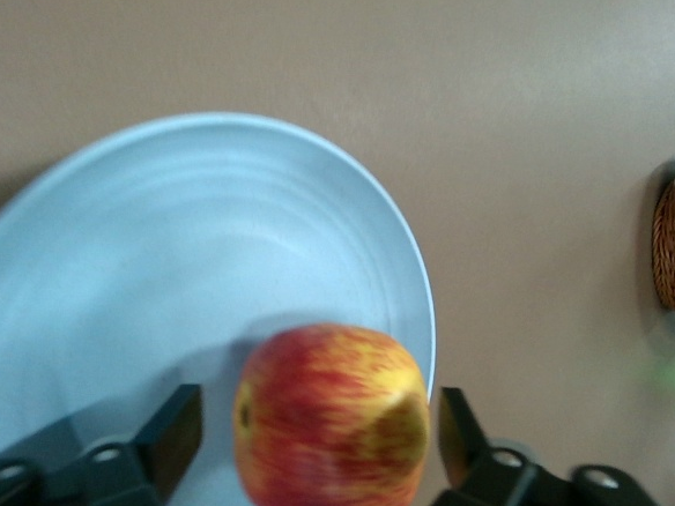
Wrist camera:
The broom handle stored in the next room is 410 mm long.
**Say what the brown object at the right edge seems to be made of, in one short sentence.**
It seems to be made of a woven material such as wicker.

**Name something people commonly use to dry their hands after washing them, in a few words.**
A hand towel

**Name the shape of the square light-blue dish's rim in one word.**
Round

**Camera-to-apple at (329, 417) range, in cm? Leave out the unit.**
13.7

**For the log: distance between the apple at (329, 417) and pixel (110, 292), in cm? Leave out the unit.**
8.9

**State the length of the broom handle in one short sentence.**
The broom handle is 410 mm long.

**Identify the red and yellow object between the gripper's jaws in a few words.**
An apple

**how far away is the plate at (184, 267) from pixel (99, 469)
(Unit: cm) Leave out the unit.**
8.4

